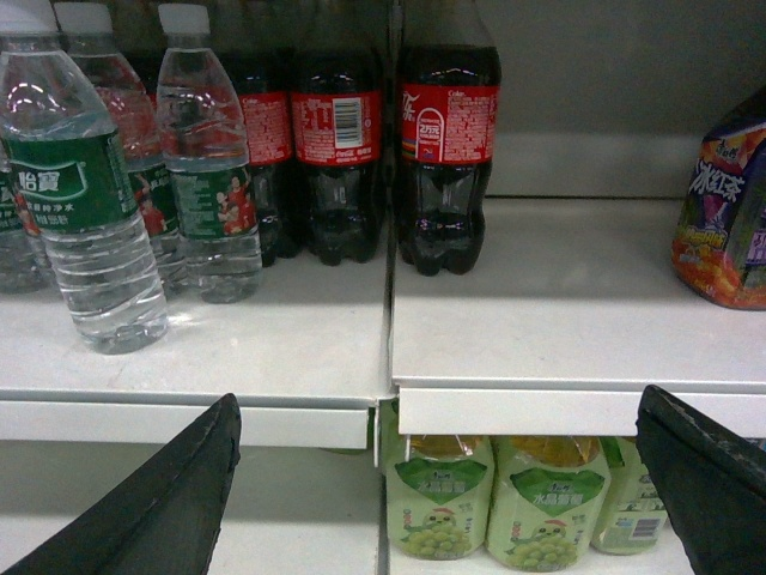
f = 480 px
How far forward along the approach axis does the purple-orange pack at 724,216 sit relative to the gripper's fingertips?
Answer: Around 27.5 cm
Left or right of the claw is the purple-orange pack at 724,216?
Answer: Right
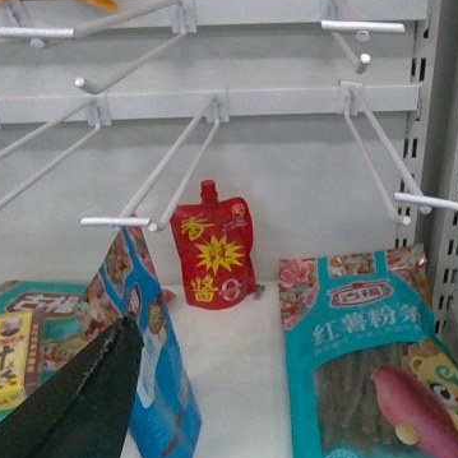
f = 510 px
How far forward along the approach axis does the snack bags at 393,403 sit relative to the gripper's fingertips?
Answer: Around 24.5 cm
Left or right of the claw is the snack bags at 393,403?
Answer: Right
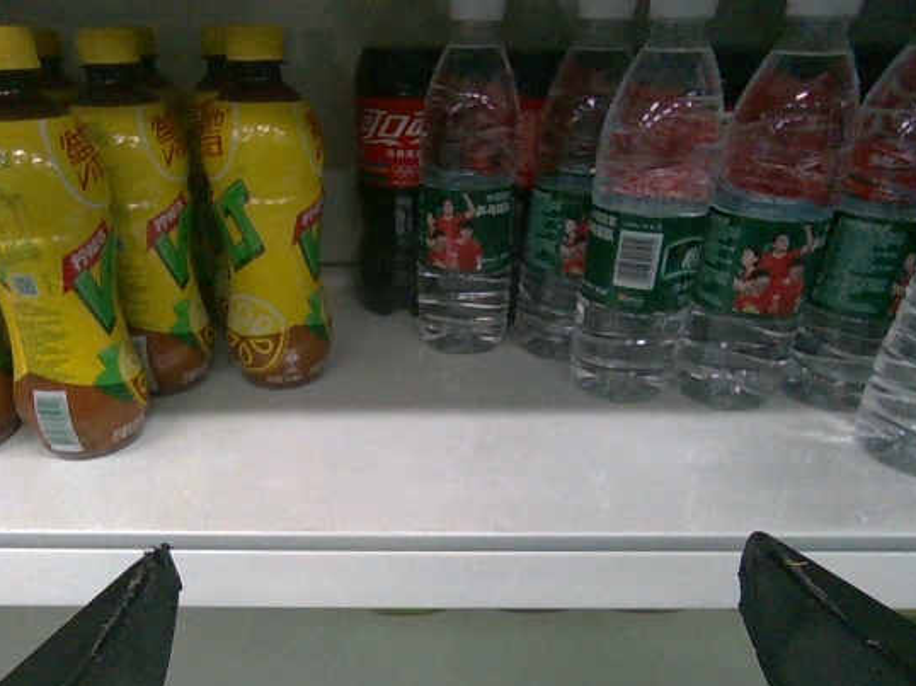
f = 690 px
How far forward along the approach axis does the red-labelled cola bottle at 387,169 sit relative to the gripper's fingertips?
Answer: Around 42.4 cm
